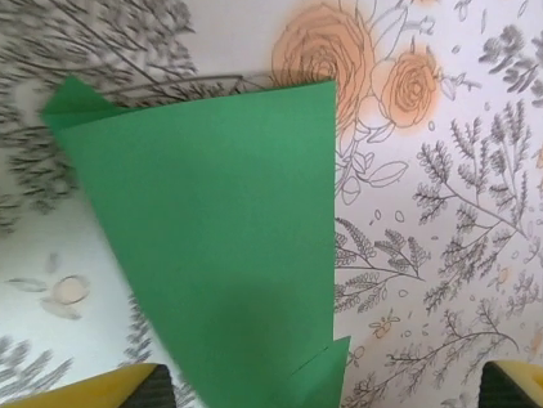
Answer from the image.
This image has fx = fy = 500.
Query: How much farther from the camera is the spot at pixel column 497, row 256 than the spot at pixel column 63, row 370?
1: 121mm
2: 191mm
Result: 1
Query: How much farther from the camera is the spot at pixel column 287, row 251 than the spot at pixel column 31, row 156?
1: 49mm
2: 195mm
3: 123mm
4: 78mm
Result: 1
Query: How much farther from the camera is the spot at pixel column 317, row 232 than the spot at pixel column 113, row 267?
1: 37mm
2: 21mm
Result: 1
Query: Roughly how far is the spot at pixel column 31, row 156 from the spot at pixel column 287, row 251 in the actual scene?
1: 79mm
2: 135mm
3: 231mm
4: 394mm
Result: 1
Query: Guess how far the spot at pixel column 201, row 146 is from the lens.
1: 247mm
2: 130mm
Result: 2
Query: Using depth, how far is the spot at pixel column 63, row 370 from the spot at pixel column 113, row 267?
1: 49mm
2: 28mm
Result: 2
